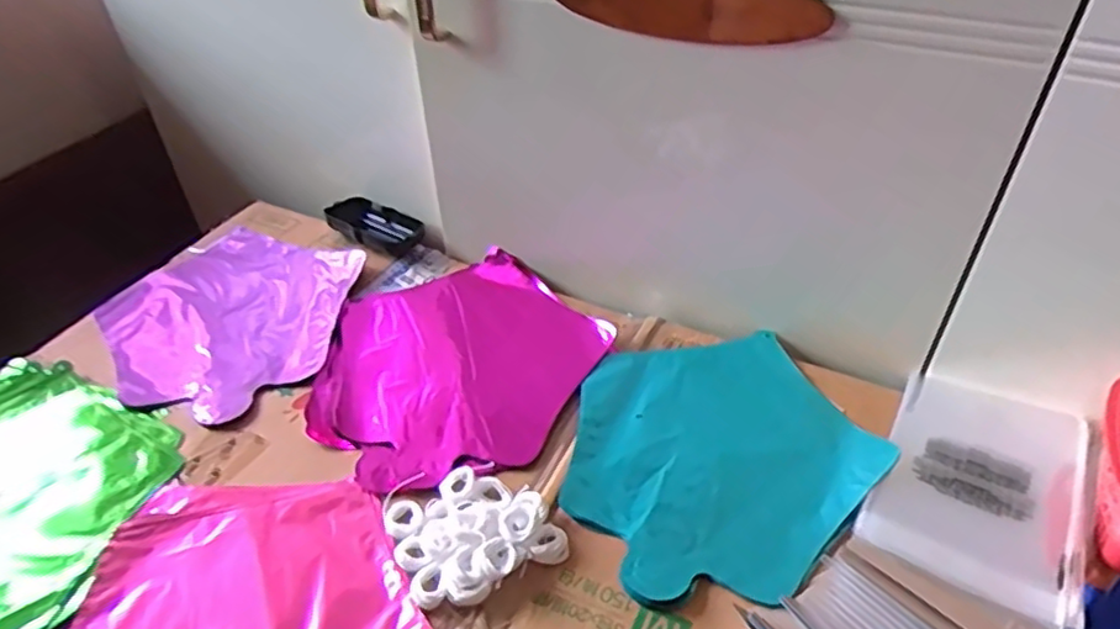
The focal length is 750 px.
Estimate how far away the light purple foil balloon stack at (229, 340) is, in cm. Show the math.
Endpoints: (116, 391), (364, 251)
Real span ≈ 25.5 cm
Apparent span = √((364 − 116)² + (391 − 251)²) = 285 px
Distance from the camera = focal length × real span / apparent span = 750 × 25.5 / 285 = 67.1 cm
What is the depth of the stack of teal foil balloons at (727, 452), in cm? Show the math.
Endpoints: (570, 460), (897, 460)
Real span ≈ 24.3 cm
Apparent span = 897 − 570 = 327 px
Distance from the camera = focal length × real span / apparent span = 750 × 24.3 / 327 = 55.7 cm
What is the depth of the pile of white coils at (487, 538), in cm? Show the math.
Endpoints: (396, 562), (540, 494)
Real span ≈ 10.6 cm
Apparent span = √((540 − 396)² + (562 − 494)²) = 159 px
Distance from the camera = focal length × real span / apparent span = 750 × 10.6 / 159 = 50.0 cm
